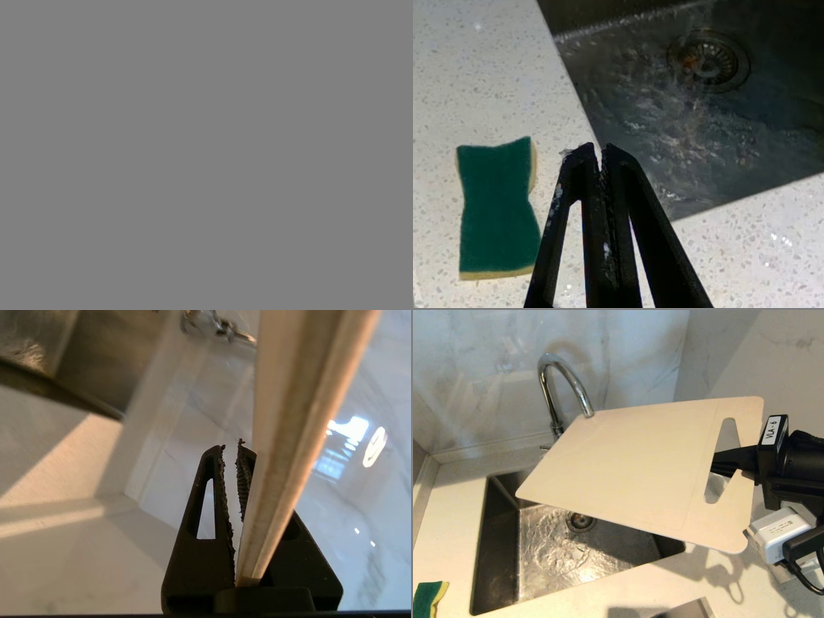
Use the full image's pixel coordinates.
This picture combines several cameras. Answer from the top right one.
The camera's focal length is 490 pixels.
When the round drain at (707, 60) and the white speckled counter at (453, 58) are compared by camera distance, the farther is the round drain.
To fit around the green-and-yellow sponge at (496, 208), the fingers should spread 4.9 cm.
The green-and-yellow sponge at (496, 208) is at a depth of 33.2 cm.
